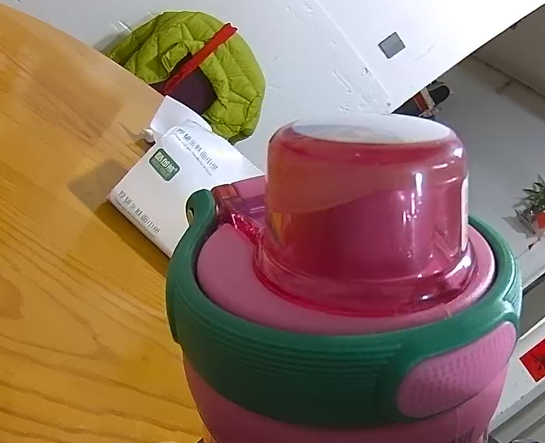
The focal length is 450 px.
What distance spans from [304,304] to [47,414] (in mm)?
128

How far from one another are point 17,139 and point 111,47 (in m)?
1.255

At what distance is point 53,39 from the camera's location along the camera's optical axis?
0.438 meters

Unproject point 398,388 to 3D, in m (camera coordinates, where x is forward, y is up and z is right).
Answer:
(0.065, -0.026, 0.020)

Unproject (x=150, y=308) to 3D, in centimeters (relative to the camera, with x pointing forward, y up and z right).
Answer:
(25.1, -4.8, -7.3)

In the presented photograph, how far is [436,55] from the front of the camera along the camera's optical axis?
1.728 metres

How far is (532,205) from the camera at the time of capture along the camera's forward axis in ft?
8.846

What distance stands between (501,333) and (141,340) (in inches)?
7.61

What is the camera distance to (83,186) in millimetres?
289

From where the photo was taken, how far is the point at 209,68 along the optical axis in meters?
1.316

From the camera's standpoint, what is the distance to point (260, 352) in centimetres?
6.9

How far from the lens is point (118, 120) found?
0.431 m

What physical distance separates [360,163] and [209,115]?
1.366m

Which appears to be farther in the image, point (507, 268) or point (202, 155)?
point (202, 155)

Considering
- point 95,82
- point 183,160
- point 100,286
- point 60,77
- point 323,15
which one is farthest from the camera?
point 323,15

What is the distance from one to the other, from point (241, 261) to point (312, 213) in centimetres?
2.0

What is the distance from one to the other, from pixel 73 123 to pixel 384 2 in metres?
1.513

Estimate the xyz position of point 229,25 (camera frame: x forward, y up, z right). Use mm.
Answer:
(1297, 615, -154)

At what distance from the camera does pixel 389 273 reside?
0.233 feet

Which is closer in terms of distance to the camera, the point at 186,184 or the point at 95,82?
the point at 186,184

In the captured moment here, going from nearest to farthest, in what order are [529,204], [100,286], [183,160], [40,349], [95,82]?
[40,349]
[100,286]
[183,160]
[95,82]
[529,204]

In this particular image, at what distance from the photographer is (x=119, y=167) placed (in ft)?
1.165

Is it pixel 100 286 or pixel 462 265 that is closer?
pixel 462 265
